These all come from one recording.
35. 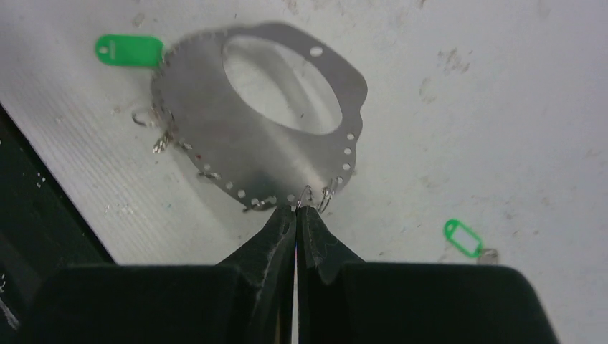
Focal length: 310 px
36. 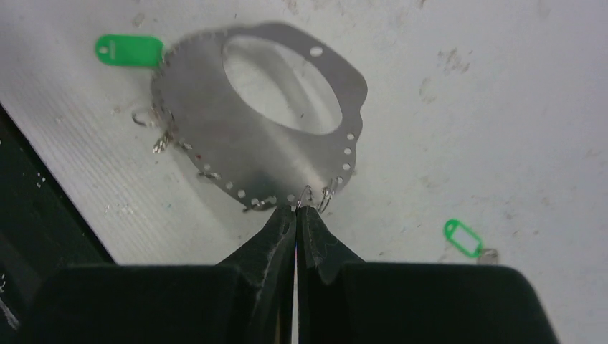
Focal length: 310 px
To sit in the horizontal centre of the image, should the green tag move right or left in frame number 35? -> Right.
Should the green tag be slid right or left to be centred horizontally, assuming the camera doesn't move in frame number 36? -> Right.
